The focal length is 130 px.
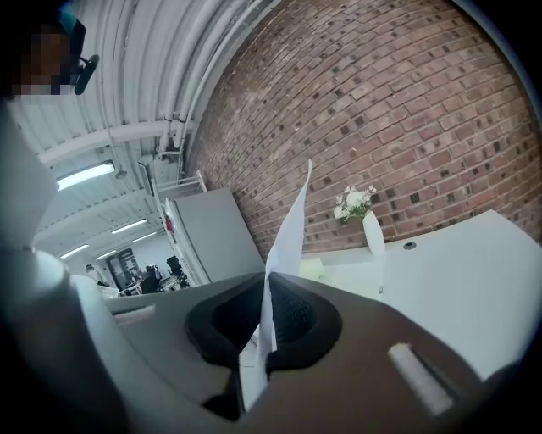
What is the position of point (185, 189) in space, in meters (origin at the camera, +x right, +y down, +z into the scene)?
(-1.124, -0.324, 1.502)

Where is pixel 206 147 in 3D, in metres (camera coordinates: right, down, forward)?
(-0.807, -0.827, 1.402)

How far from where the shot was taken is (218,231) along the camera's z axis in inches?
38.60

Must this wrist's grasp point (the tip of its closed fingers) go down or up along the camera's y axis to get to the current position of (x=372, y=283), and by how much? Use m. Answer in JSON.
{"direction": "down", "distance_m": 0.197}

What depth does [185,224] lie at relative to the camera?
820mm

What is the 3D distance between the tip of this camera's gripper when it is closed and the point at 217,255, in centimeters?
94.1

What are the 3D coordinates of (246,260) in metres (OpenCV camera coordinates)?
(-0.208, 0.410, 1.070)

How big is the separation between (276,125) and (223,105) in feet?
2.366

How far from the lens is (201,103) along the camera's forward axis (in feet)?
3.705

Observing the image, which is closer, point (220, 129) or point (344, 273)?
point (344, 273)

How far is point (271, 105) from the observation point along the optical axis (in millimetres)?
684

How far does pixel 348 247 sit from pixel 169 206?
1.200m

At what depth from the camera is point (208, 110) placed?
45.37 inches

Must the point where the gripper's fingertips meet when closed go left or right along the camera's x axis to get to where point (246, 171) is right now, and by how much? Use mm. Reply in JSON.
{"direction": "left", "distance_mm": 192}

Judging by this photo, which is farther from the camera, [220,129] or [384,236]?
[220,129]

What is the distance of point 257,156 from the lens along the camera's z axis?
2.974ft

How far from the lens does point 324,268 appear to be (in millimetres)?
605

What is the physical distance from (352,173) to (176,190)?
70.02 inches

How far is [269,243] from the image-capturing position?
1131mm

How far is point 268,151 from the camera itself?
0.827m

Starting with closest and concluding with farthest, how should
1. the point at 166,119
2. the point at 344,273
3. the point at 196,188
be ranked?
1. the point at 344,273
2. the point at 166,119
3. the point at 196,188

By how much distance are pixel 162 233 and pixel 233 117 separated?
21.245 feet

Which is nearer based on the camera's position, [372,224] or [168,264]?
[372,224]

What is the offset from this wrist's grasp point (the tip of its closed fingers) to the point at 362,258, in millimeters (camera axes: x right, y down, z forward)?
(439, 160, 404)

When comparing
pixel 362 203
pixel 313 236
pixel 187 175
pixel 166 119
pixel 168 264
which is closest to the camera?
pixel 362 203

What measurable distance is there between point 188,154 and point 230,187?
4.766 ft

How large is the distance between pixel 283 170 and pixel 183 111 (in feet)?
4.554
